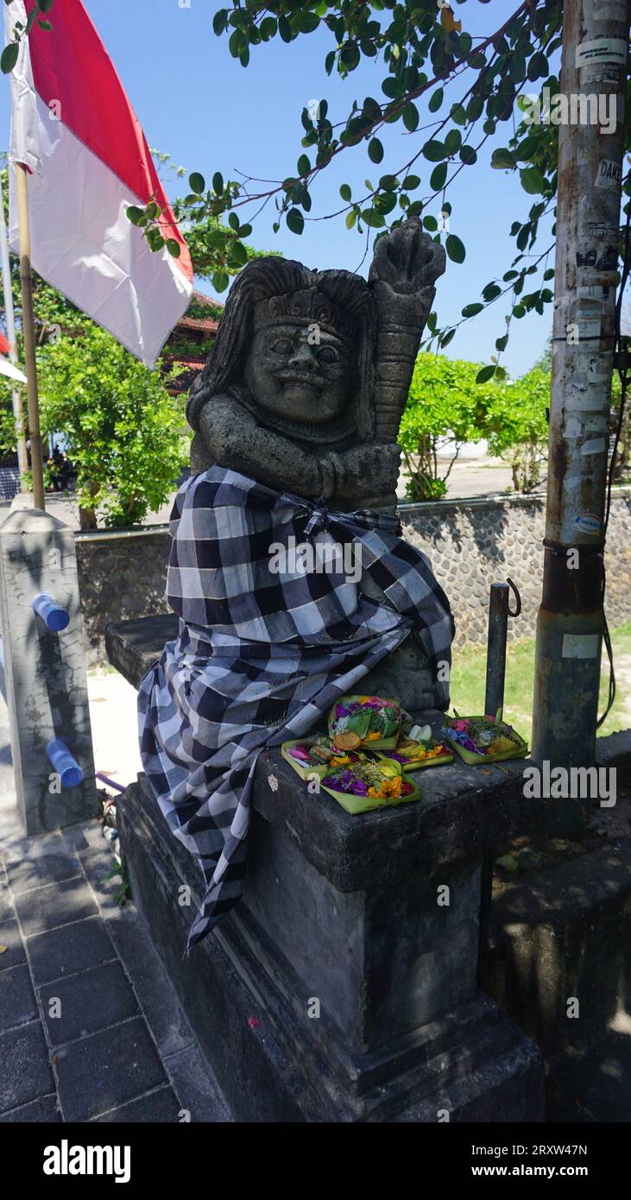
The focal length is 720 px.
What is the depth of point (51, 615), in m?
3.049
